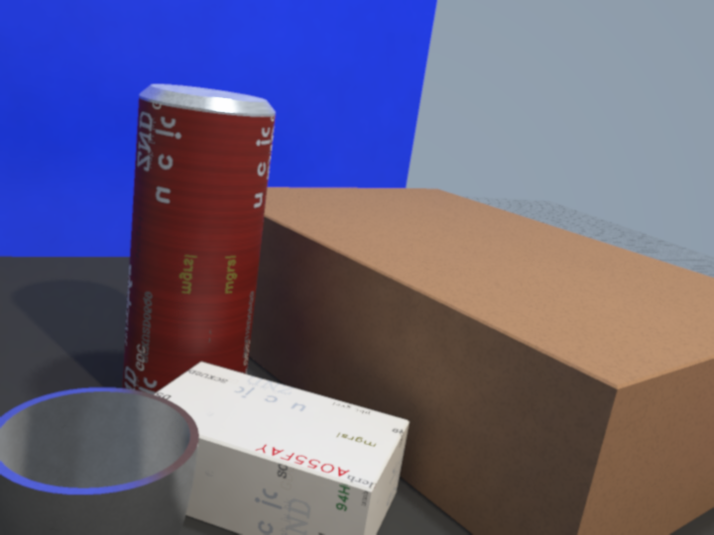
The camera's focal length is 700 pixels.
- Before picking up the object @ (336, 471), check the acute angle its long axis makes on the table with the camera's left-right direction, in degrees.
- About 18 degrees
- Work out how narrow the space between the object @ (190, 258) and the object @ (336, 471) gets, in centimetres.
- About 0.3 centimetres
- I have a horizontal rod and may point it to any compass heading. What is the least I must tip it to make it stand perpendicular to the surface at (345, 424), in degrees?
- About 90 degrees
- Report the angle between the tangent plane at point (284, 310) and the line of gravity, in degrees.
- About 0 degrees
